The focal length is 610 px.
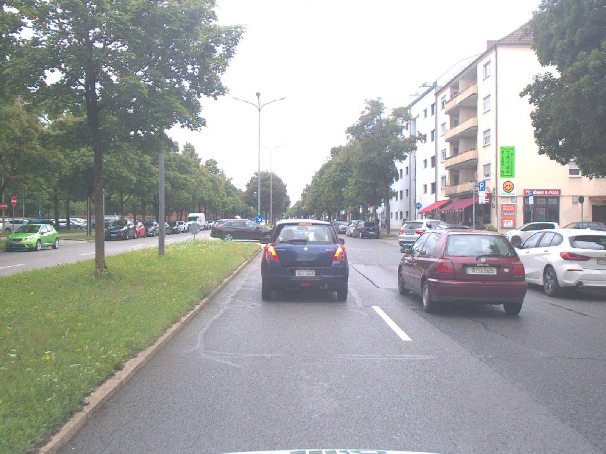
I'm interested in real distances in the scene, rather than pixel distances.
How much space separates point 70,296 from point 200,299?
2146mm

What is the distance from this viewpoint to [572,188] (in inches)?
1937

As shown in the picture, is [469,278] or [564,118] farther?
[564,118]

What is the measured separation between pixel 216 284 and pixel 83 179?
143 feet

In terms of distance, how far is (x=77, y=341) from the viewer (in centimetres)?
643

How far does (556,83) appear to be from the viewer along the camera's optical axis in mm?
28192

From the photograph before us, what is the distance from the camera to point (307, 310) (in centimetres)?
1052

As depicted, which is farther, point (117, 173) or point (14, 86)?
point (117, 173)

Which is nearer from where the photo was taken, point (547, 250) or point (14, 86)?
point (14, 86)

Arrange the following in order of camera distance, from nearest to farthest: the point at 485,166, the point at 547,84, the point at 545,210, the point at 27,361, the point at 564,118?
the point at 27,361, the point at 564,118, the point at 547,84, the point at 545,210, the point at 485,166

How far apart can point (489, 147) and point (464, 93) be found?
7.78 metres

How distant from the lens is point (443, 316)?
979 cm

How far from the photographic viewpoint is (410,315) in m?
9.95

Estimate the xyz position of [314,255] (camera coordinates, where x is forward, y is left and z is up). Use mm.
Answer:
(11185, -211, -504)

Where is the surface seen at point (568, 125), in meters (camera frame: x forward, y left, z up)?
(24.59, -10.72, 3.92)

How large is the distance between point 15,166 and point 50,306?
110ft

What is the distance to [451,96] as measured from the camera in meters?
63.1

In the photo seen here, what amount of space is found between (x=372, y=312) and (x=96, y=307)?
172 inches

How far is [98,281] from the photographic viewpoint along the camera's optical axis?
40.3 ft

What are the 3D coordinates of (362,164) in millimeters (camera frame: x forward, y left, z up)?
(53672, -5230, 5275)

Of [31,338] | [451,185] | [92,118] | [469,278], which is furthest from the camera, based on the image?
[451,185]

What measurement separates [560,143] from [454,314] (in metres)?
21.5

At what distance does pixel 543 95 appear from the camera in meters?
28.0
